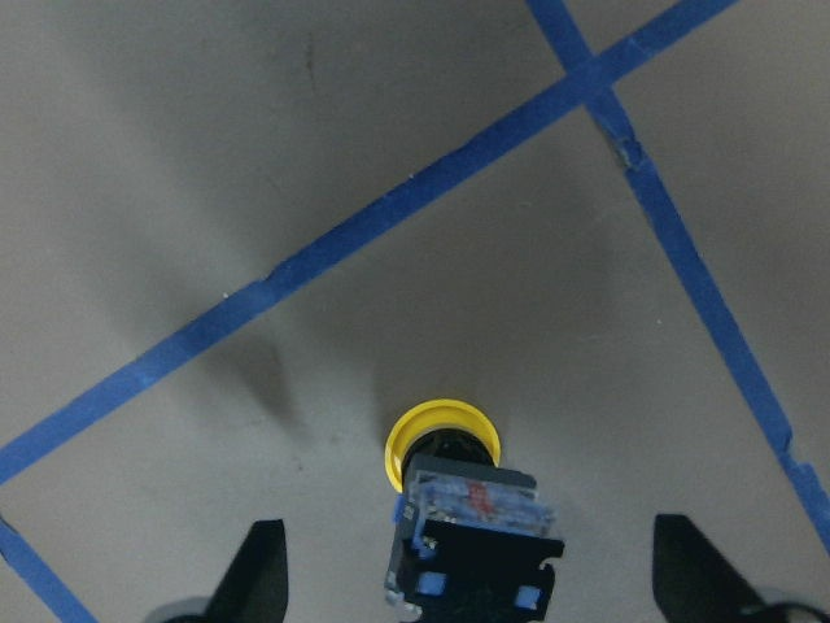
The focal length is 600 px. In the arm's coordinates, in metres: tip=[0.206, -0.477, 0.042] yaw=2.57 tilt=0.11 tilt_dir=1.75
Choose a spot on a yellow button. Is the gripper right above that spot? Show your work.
Yellow button: at (405, 432)
Going straight down, the gripper lands at: (464, 529)
Gap right in the image ≈ -0.014 m
Gap up in the image ≈ 0.010 m
Image right, in the arm's axes = (cos(yaw), sin(yaw)) = (cos(2.57), sin(2.57)) = (-0.841, 0.541)
Image up, in the arm's axes = (-sin(yaw), cos(yaw)) = (-0.541, -0.841)
Move = gap right * image right + gap up * image up = -0.014 * (-0.841, 0.541) + 0.010 * (-0.541, -0.841) = (0.006, -0.016) m
New position = tip + move = (0.206, -0.477) + (0.006, -0.016) = (0.212, -0.493) m
Distance to move = sqrt(0.006^2 + (-0.016)^2) = 0.017 m
Lined up (within 0.02 m)? 0.017 < 0.02, so yes
